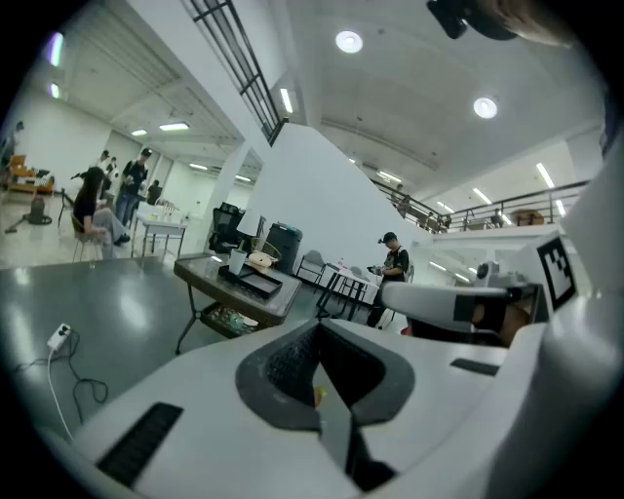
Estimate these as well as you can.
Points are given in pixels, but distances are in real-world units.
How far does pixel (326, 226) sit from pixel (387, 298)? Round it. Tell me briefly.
3.1 meters or so.
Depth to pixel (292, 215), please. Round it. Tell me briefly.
Maybe 3.2 meters.
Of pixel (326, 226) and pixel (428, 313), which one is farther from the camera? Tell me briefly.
Farther: pixel (326, 226)
